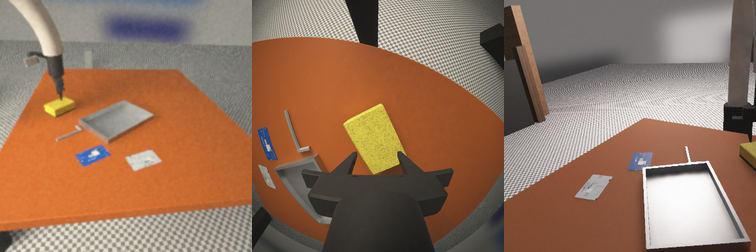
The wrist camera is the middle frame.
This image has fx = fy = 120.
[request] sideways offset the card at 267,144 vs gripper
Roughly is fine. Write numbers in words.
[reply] Left: twenty-eight centimetres
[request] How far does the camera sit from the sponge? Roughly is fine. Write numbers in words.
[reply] Sixteen centimetres
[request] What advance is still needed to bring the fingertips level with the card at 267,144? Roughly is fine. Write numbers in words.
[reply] Six centimetres
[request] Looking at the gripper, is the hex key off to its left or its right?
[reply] Left
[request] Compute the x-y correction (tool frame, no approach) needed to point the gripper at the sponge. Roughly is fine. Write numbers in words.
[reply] Left: zero centimetres, up: one centimetre
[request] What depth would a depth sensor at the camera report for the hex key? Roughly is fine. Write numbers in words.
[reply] Eighteen centimetres
